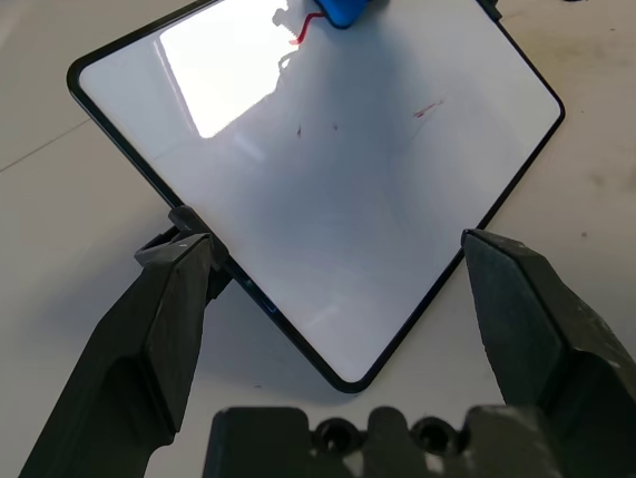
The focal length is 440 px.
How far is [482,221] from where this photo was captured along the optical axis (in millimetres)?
280

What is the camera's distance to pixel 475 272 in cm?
11.4

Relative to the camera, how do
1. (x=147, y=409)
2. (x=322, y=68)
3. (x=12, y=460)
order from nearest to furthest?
(x=147, y=409)
(x=12, y=460)
(x=322, y=68)

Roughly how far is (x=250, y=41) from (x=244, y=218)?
104mm

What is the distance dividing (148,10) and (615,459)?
60.7cm

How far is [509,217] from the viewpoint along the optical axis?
0.286 m

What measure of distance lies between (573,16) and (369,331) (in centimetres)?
44.6

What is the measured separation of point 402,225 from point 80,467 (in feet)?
0.686

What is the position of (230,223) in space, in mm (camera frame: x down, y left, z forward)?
(-7, 42, 207)

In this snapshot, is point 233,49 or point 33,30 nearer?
point 233,49

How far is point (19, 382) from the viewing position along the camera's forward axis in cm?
21.8

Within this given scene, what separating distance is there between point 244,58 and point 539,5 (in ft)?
1.381

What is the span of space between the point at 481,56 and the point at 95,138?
311 mm

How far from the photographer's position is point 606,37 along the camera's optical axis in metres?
0.431

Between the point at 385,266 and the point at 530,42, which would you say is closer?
the point at 385,266

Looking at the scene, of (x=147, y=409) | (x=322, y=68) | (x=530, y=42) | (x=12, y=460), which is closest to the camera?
(x=147, y=409)

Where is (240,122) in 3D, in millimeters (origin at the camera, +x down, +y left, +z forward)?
(-60, 40, 224)

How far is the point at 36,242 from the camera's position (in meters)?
0.280

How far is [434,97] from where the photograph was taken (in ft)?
0.952

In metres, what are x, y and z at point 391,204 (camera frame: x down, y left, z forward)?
(-0.020, -0.042, 0.253)

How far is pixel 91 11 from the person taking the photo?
514mm

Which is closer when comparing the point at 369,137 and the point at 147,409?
the point at 147,409

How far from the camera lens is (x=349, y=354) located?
0.216 m
